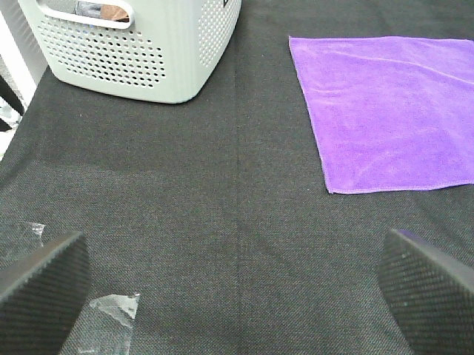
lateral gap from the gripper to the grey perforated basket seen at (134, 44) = 120 millimetres left
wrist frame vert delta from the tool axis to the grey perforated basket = 46 millimetres up
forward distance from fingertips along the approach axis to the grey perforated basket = 377 millimetres
